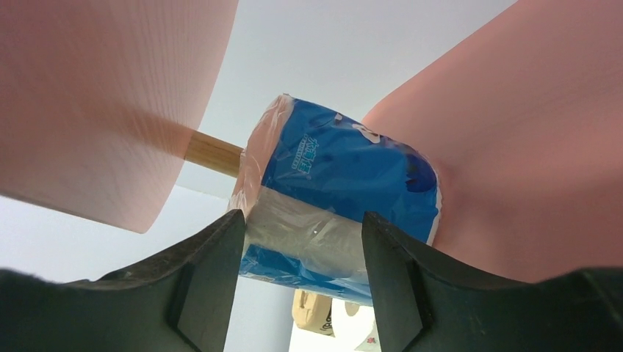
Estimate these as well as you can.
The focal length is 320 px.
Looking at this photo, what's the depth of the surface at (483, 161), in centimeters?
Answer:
16.4 cm.
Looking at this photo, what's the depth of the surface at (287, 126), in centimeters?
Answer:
15.1 cm.
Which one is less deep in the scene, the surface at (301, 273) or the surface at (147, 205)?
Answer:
The surface at (301, 273).
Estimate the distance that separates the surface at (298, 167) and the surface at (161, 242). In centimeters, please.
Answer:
77.2 cm.
